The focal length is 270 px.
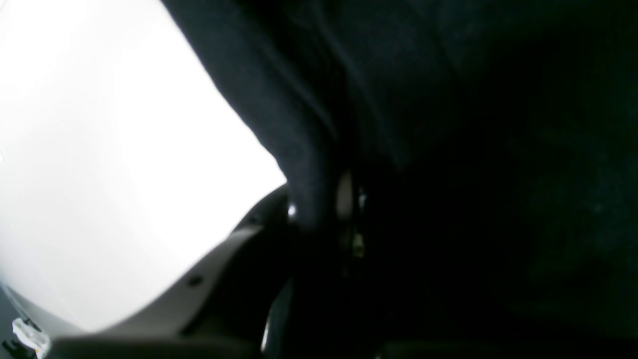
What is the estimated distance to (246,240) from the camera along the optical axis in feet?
0.243
